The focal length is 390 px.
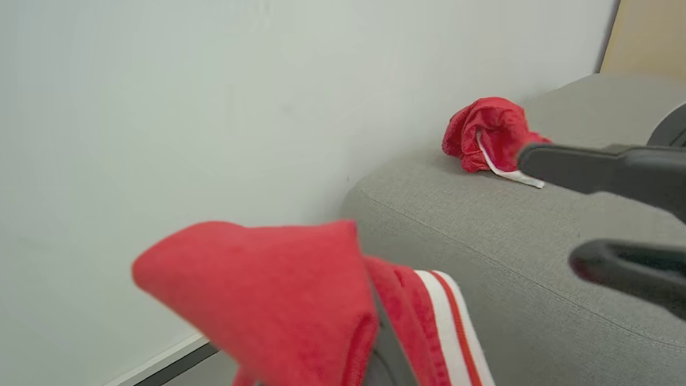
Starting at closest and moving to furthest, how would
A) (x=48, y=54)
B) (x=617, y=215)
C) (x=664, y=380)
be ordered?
1. (x=664, y=380)
2. (x=48, y=54)
3. (x=617, y=215)

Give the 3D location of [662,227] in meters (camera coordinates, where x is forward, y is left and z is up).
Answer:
(0.489, -0.398, -0.043)

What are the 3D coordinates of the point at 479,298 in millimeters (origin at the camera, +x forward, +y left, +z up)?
(499, -177, -137)

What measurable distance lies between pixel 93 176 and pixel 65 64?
13.9 centimetres

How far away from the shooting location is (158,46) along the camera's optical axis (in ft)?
1.678

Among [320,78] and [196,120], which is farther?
[320,78]

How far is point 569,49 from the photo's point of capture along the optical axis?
1356 mm

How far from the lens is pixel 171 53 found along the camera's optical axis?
0.525 meters

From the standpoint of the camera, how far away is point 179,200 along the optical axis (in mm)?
596

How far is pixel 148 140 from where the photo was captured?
53.9 cm

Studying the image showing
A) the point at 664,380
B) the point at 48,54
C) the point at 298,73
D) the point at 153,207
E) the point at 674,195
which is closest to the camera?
the point at 674,195

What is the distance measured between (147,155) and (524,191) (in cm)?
54.0

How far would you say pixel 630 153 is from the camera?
0.120 meters

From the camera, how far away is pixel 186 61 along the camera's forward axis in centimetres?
54.2

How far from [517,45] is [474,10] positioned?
0.826 ft

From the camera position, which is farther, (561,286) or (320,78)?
(320,78)

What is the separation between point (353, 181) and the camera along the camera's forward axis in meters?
0.861

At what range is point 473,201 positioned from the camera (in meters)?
0.575

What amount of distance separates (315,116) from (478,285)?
0.410 m

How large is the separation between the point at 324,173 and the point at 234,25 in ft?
1.043

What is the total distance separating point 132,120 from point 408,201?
407 millimetres

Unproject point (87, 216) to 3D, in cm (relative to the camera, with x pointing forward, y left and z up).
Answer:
(51.1, 35.0, -3.2)

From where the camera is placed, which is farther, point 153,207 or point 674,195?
point 153,207
